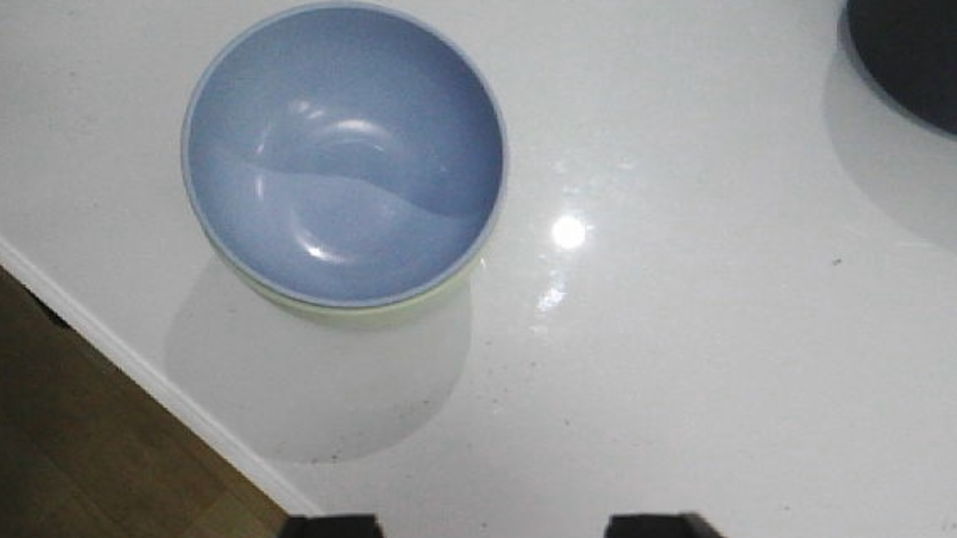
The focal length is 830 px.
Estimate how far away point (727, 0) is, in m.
0.495
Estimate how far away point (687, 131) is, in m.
0.454
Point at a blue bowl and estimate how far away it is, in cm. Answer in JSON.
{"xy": [342, 132], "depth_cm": 40.2}
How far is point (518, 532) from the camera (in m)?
0.363
